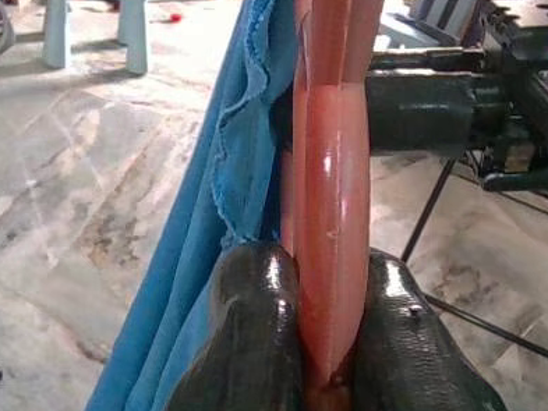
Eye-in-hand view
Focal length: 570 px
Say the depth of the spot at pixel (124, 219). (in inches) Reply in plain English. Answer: Looks like 50.7 in.
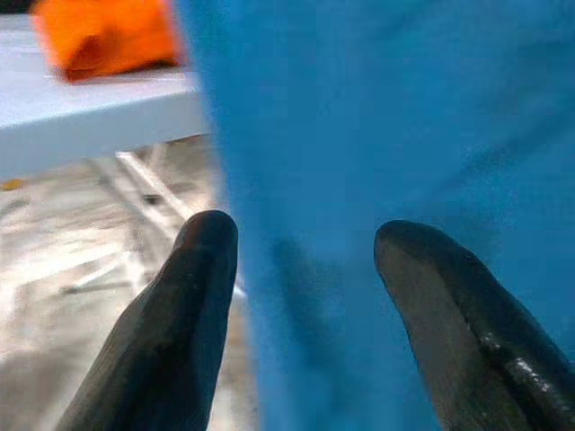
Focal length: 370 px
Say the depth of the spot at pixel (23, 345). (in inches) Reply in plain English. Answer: Looks like 37.1 in.
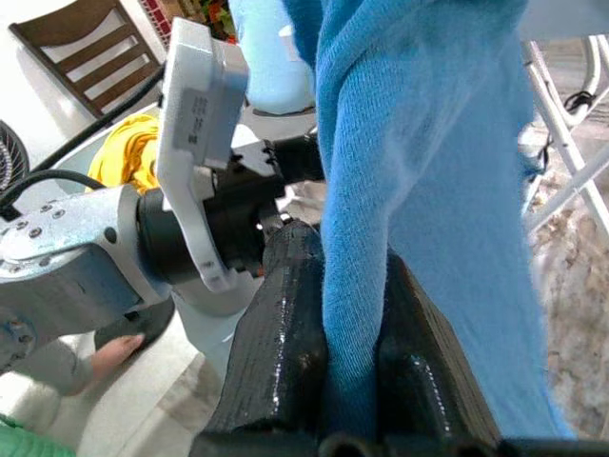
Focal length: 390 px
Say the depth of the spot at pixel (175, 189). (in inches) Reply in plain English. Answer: Looks like 6.1 in.
